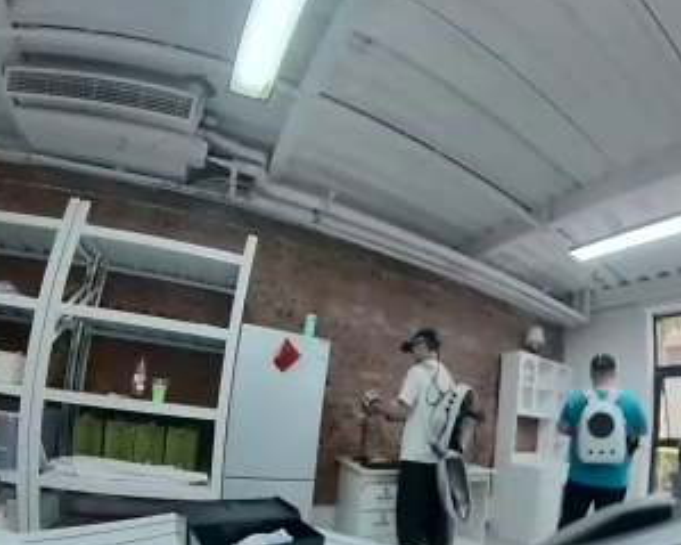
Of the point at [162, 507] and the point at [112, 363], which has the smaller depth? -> I'd say the point at [162, 507].
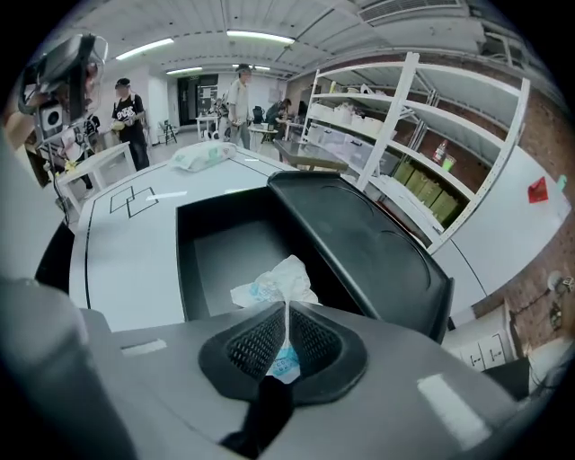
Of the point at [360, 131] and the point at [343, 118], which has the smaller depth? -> I'd say the point at [360, 131].
